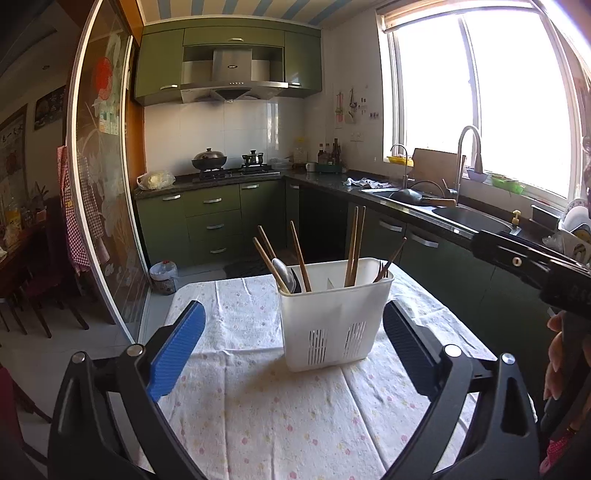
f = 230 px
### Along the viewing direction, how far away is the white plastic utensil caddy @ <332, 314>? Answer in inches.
Approximately 10.2 in.

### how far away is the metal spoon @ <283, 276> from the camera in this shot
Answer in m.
Approximately 0.254 m.

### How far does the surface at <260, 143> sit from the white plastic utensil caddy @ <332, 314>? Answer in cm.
Approximately 230.9 cm.

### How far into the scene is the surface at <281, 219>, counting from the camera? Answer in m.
Approximately 2.041 m.

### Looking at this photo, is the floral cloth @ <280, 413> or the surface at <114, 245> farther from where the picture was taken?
The surface at <114, 245>.

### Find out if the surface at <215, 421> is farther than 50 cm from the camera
No.

